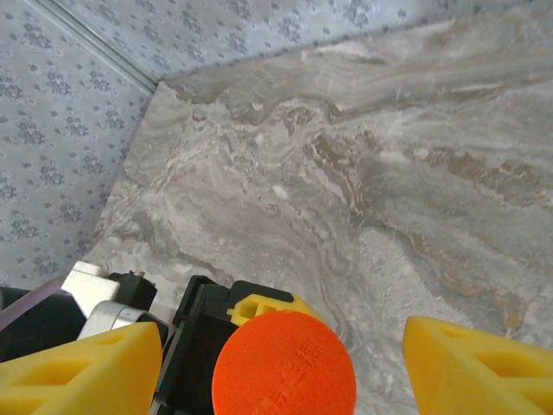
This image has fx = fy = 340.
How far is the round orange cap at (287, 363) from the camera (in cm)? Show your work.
Actual size ≈ 4.7 cm
Opposite edges: (216, 363), (351, 363)
Apparent size = 351 - 216 = 135 px
Depth = focal length * actual size / apparent size = 340 * 4.7 / 135 = 11.8 cm
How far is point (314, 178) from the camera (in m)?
0.450
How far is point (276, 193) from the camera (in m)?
0.475
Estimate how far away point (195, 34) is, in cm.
62.6
